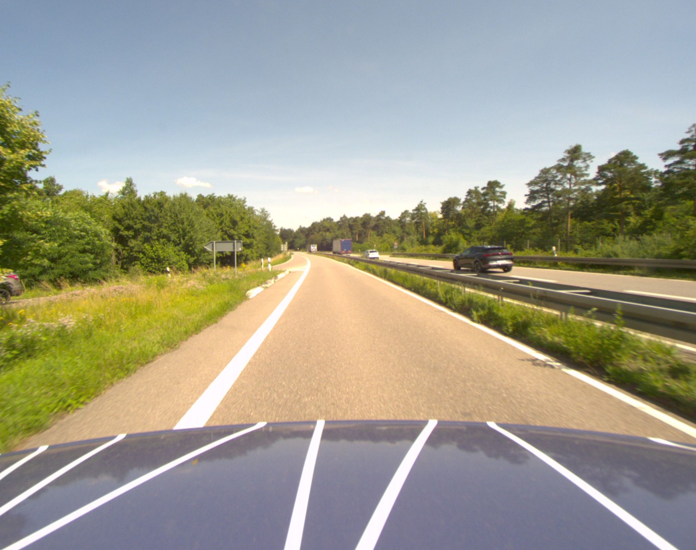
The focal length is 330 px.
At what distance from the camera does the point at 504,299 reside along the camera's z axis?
6836 millimetres

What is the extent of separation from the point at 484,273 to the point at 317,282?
9.55 meters

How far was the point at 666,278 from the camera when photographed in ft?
44.3

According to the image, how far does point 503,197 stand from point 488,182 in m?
5.07

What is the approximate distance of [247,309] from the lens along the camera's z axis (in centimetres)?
987

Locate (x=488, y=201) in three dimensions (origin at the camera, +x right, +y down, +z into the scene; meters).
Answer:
(32.37, -17.42, 79.62)

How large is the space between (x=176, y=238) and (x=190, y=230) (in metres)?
1.61

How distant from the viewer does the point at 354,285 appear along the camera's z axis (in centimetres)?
1536

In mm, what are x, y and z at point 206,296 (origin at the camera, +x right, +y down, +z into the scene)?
(-5087, 774, 11474)

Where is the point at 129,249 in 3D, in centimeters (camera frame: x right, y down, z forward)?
(-2112, -246, 3010)

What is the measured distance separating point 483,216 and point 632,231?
26446 millimetres

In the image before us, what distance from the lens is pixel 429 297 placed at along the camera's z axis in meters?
10.6

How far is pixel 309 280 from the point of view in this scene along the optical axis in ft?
62.0

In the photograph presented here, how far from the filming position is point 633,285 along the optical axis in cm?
1269

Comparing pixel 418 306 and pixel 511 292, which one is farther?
pixel 418 306

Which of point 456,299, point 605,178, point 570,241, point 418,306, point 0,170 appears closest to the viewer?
point 0,170

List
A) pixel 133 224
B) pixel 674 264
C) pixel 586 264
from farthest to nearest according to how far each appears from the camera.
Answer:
1. pixel 133 224
2. pixel 586 264
3. pixel 674 264

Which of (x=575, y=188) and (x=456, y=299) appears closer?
(x=456, y=299)

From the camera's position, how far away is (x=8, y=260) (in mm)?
6215

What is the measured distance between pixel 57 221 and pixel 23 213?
819 inches

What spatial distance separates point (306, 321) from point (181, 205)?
32.3 m

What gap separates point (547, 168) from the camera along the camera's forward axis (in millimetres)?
68204

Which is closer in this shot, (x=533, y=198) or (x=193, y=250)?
(x=193, y=250)
